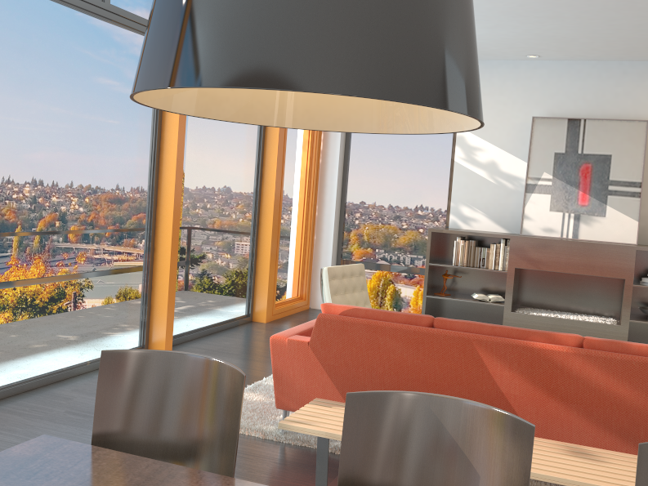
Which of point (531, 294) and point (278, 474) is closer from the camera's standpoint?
point (278, 474)

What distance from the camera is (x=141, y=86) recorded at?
3.38 ft

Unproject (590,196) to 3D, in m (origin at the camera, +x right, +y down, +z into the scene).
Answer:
(2.88, -0.50, 7.77)

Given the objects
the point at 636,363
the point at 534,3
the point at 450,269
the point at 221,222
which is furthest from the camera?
the point at 450,269

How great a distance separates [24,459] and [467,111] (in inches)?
61.4

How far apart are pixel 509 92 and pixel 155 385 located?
7016 mm

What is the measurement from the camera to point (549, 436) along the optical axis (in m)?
3.70

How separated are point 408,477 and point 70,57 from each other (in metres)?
4.15

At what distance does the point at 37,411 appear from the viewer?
4.51 m

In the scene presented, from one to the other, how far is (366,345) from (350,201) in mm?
5299

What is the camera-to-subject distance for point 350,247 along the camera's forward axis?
30.1 feet

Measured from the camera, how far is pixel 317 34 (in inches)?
36.0

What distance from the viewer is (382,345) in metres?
3.92

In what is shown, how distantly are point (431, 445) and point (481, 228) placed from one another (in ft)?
22.4

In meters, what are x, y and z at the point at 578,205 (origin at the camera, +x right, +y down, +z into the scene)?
(2.75, -0.41, 7.81)

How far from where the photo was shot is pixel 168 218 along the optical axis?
6.06 meters

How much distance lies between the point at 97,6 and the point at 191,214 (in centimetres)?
211

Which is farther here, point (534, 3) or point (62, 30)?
point (534, 3)

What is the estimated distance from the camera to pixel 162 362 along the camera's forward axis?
7.18 feet

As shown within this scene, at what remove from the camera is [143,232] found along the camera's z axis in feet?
19.7

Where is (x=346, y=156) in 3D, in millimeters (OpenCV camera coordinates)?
(279, -1091, 9111)

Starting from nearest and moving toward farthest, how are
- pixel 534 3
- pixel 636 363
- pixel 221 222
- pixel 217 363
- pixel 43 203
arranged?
pixel 217 363
pixel 636 363
pixel 43 203
pixel 534 3
pixel 221 222

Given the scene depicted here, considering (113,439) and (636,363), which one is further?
(636,363)
